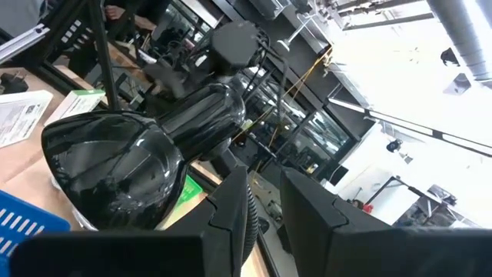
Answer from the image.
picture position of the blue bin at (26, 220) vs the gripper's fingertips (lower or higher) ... lower
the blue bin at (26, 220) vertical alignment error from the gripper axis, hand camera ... 4.1 inches down
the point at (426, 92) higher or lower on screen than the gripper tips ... higher
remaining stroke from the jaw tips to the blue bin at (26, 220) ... 4.0 inches
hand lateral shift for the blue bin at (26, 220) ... 8.8 inches to the left
